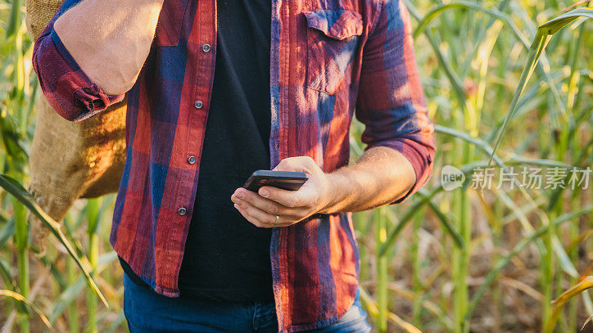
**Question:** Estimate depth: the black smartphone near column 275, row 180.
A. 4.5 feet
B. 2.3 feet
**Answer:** A. 4.5 feet

